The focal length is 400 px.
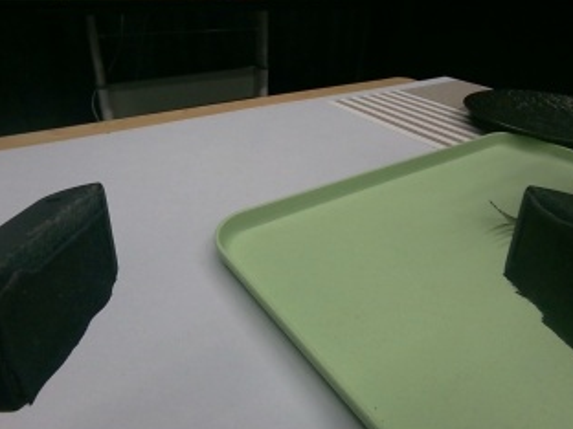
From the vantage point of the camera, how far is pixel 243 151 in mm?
419

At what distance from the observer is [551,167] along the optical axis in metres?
0.402

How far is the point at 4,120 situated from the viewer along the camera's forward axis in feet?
4.744

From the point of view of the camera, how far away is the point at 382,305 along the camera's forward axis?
23.2cm

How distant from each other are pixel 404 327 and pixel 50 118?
173.4 centimetres

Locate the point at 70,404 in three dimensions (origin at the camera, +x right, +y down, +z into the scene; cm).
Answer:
(-9.6, 8.5, 17.6)

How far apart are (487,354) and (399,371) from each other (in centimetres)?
4.9

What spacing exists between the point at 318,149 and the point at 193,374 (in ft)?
0.952

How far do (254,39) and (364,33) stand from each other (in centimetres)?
45.7

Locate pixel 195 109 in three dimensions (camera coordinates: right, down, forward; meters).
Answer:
(-0.128, -0.148, 0.559)

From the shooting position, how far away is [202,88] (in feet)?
5.505

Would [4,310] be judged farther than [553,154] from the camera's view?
No

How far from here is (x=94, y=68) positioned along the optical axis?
156.0 cm

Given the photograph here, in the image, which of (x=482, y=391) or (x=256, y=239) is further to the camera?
(x=256, y=239)

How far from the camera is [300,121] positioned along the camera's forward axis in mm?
500

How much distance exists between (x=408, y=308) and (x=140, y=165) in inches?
11.03

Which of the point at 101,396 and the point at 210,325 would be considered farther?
the point at 210,325

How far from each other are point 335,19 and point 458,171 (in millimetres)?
1423

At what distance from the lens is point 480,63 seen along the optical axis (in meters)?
1.243

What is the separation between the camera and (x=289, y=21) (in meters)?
1.584

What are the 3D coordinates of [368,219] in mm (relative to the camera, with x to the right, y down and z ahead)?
(63, 4, 307)

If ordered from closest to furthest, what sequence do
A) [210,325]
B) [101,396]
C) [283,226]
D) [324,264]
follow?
[101,396]
[210,325]
[324,264]
[283,226]

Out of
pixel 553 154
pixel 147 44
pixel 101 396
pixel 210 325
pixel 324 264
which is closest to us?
pixel 101 396
